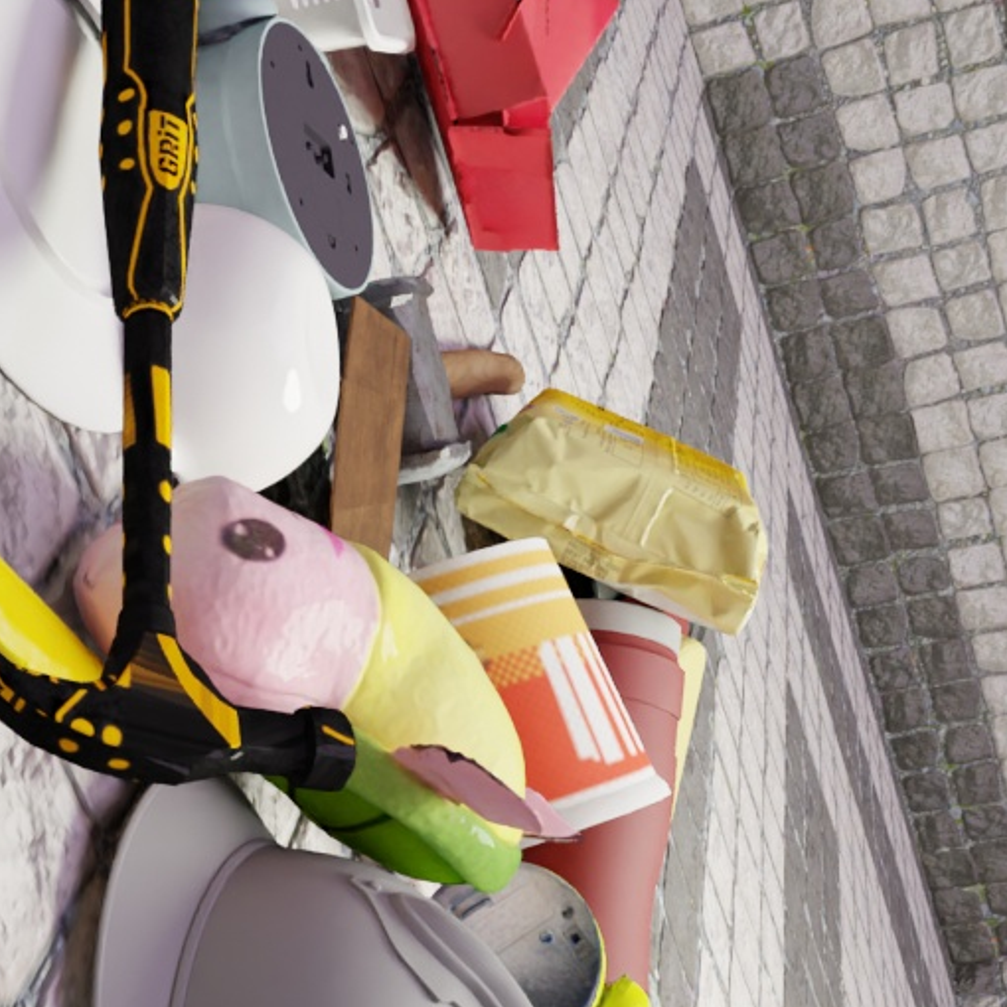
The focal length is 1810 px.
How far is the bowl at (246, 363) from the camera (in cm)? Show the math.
Endpoints: (263, 219), (248, 487)
Physical size: about 10.1 cm
Size in pixels = sqrt((263 - 248)^2 + (487 - 219)^2) = 268 px
Distance = focal length * physical size / size in pixels = 1810 * 10.1 / 268 = 68.2 cm
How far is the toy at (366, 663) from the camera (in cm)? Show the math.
Endpoints: (96, 534), (514, 868)
Physical size: about 18.6 cm
Size in pixels = sqrt((514 - 96)^2 + (868 - 534)^2) = 535 px
Distance = focal length * physical size / size in pixels = 1810 * 18.6 / 535 = 62.9 cm
